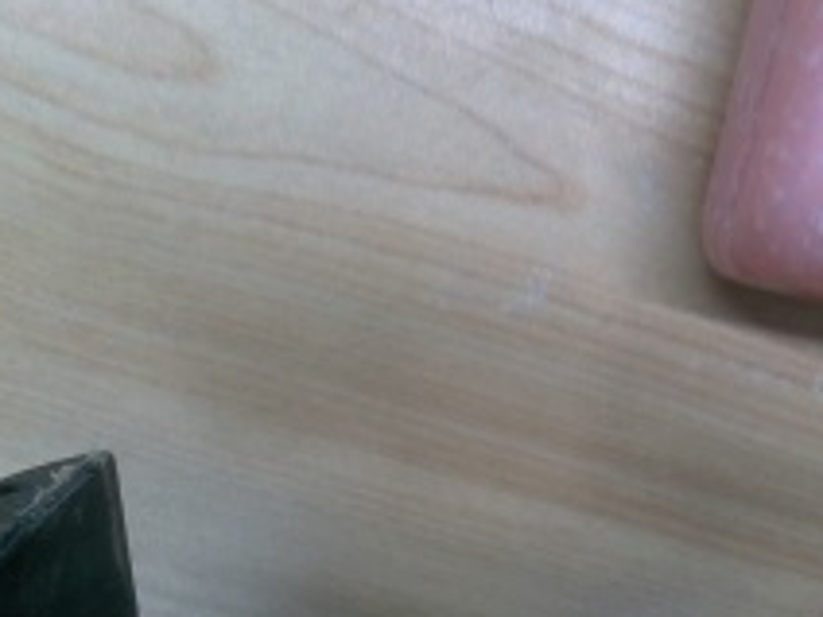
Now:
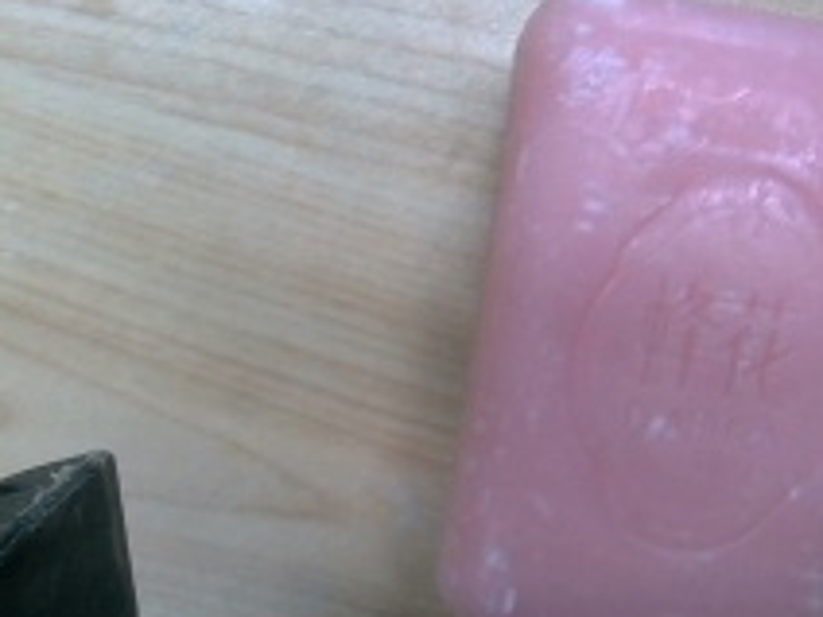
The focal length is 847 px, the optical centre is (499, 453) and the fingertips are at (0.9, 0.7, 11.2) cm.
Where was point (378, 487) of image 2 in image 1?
[620, 170]
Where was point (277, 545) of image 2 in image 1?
[502, 232]
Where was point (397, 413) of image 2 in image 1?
[649, 85]
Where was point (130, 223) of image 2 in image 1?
out of view
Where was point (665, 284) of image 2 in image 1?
out of view
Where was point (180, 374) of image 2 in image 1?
[413, 23]
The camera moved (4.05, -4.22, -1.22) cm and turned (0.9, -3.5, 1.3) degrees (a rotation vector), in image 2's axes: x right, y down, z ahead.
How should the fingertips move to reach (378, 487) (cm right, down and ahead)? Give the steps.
In image 1: (620, 170)
Lens distortion: small
With the camera's turn undone = (620, 170) rotated by (-0.9, 3.5, -1.3) degrees = (666, 179)
Shift in y = 179 - 487 = -308 px
Pixels from centre = 179 - 453 = -274 px
Depth = (focal length * move down - pixels from centre * move ahead) / shift = (847 * (-4.22) - (-274) * (-1.22)) / (-308) = (-3574.34 - 334.28) / (-308) = -3908.62 / (-308) = 12.7 cm
Right of the camera = (x - centre x) * depth / focal length = (378 - 499) * 12.7 / 847 = -1.8 cm
Down from the camera = (y - centre y) * depth / focal length = (487 - 453) * 12.7 / 847 = 0.5 cm
From the fingertips = (right, down, depth) - fingertips = (-1.8, 0.5, 12.7) - (0.9, 0.7, 11.2) = (-2.7, -0.2, 1.5) cm
If I closed now, would that point be between the fingertips? maybe
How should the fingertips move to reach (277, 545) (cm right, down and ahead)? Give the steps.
In image 1: (502, 232)
Lens distortion: small
With the camera's turn undone = (502, 232) rotated by (-0.9, 3.5, -1.3) degrees = (549, 245)
Shift in y = 245 - 545 = -300 px
Pixels from centre = 245 - 453 = -208 px
Depth = (focal length * move down - pixels from centre * move ahead) / shift = (847 * (-4.22) - (-208) * (-1.22)) / (-300) = (-3574.34 - 253.76) / (-300) = -3828.1 / (-300) = 12.8 cm
Right of the camera = (x - centre x) * depth / focal length = (277 - 499) * 12.8 / 847 = -3.4 cm
Down from the camera = (y - centre y) * depth / focal length = (545 - 453) * 12.8 / 847 = 1.4 cm
From the fingertips = (right, down, depth) - fingertips = (-3.4, 1.4, 12.8) - (0.9, 0.7, 11.2) = (-4.3, 0.7, 1.6) cm
If I closed now, would that point be between the fingertips? maybe
